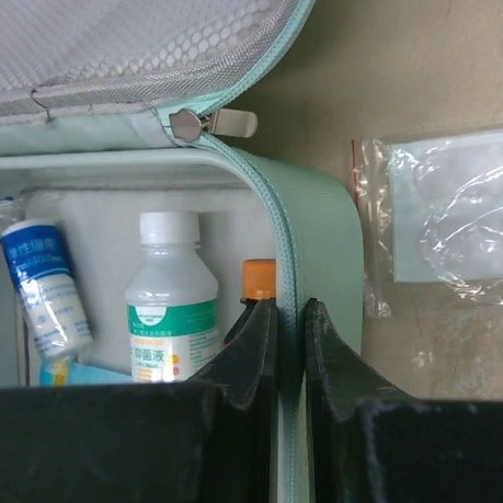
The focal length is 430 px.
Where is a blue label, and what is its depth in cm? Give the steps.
Location: (33, 250)
Edge pixels: (27, 227), (41, 278)
Apparent size = √((41 − 27)² + (278 − 227)²) = 53 px
Physical size ≈ 3.1 cm
Depth = focal length × physical size / apparent size = 430 × 3.1 / 53 = 25.2 cm
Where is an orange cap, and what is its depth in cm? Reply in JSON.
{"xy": [258, 270], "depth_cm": 17.5}
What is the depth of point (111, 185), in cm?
24.2
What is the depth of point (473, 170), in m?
0.195
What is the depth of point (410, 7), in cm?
20.1
